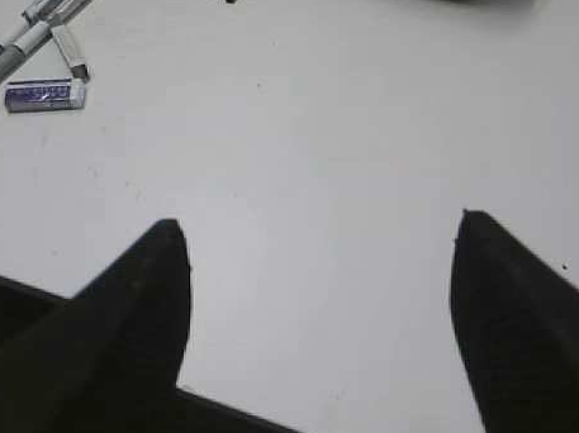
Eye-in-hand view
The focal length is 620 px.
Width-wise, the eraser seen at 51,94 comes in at 2cm.
